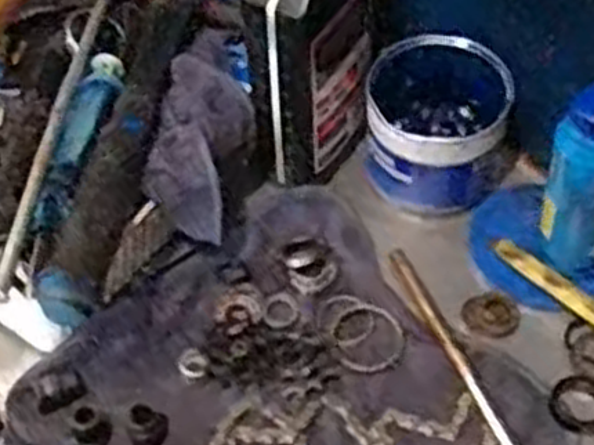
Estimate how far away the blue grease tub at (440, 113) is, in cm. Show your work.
Edges: (438, 33), (438, 215)
True size ≈ 13.4 cm
Apparent size = 215 − 33 = 182 px
Focal length ≈ 1020 px
Depth = focal length × true size ÷ apparent size = 1020 × 13.4 ÷ 182 = 75.1 cm
